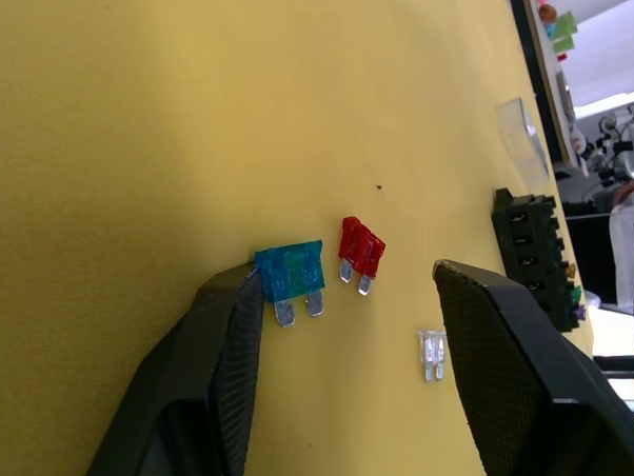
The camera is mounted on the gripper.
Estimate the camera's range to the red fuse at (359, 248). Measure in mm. 125
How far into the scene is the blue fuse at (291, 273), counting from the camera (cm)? 9.1
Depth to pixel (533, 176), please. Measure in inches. 15.3
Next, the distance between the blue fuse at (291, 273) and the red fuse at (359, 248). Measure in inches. 1.5
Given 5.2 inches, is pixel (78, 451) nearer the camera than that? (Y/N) Y
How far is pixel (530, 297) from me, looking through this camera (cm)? 7.3
